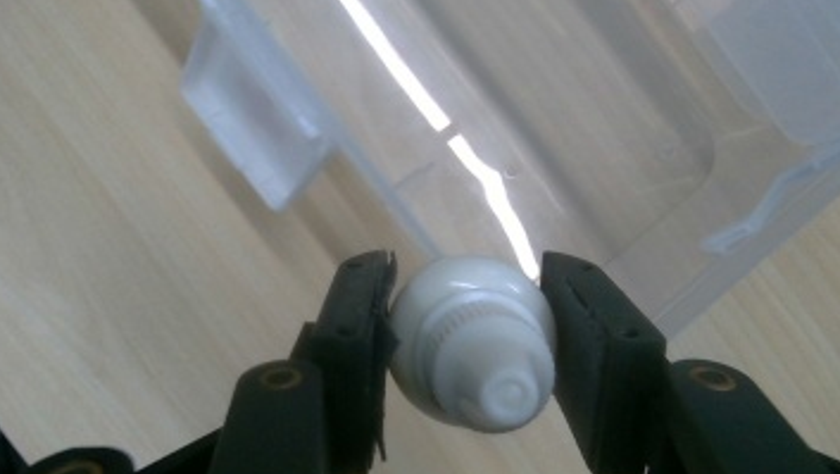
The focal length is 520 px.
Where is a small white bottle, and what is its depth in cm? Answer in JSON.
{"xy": [474, 329], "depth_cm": 7.7}
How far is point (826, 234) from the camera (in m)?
0.292
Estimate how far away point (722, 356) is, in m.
0.285
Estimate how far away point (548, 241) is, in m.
0.279
